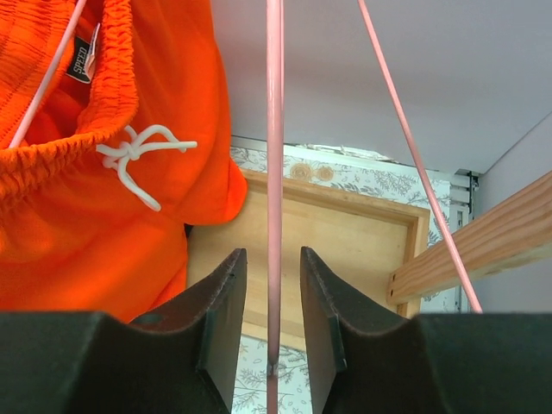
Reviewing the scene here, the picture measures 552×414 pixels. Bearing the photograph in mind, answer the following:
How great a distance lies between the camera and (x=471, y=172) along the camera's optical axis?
1.948 ft

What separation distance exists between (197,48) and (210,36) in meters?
0.022

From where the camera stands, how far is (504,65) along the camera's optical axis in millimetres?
396

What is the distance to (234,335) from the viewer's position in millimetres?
101

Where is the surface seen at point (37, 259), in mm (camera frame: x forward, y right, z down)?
(208, -148, 30)

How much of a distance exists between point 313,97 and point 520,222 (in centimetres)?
36.7

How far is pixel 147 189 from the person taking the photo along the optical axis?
13.81 inches

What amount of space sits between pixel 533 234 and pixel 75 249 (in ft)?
1.034

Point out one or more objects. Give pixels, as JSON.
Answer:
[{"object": "orange-red shorts", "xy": [86, 156]}, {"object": "hanger", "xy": [274, 128]}]

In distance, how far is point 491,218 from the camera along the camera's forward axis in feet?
0.849

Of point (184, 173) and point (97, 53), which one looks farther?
point (184, 173)

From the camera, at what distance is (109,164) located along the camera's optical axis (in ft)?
0.905

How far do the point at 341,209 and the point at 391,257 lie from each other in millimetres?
108

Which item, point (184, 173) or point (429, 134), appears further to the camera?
point (429, 134)

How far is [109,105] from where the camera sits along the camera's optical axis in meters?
0.232

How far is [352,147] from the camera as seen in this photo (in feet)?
2.018

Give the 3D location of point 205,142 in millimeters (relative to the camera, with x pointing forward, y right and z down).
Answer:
(421, -88, -85)

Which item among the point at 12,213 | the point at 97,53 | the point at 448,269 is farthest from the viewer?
the point at 448,269
